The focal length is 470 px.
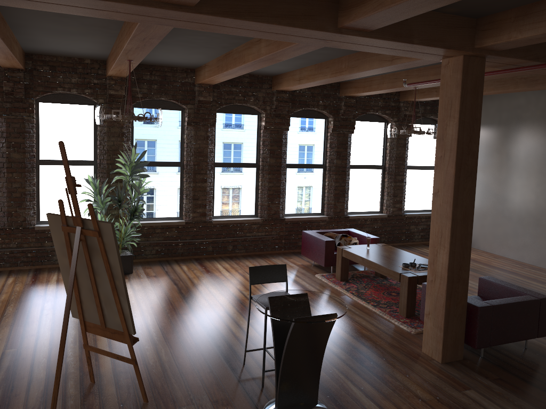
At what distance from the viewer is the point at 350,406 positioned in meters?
3.96

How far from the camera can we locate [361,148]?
32.9ft

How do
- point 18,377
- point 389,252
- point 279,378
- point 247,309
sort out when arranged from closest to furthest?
point 279,378
point 18,377
point 247,309
point 389,252

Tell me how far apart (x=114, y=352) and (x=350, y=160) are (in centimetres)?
648

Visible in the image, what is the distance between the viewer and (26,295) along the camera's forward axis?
6.34 meters

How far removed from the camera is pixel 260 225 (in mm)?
9084

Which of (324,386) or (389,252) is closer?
(324,386)

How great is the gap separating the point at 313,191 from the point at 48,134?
16.4ft

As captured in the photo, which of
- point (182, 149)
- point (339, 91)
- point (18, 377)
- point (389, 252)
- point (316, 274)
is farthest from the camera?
point (339, 91)

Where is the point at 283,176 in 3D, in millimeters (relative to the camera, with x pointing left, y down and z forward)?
(-203, -131, 9208)

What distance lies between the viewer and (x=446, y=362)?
15.8ft

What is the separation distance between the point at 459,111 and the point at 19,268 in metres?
6.85

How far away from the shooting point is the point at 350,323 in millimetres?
5779

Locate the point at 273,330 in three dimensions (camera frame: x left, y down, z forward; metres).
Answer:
(0.00, 1.19, 3.79)

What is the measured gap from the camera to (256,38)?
5.49 metres

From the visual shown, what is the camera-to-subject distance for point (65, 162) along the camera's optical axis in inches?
133

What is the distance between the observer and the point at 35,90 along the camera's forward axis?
7347mm

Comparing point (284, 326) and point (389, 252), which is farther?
point (389, 252)

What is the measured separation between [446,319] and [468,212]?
1103 millimetres

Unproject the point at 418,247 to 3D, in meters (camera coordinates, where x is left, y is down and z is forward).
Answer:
(-3.14, 1.41, 10.19)

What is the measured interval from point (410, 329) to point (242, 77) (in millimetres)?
5222

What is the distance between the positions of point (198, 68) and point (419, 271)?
4.82m

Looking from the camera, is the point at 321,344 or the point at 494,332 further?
the point at 494,332
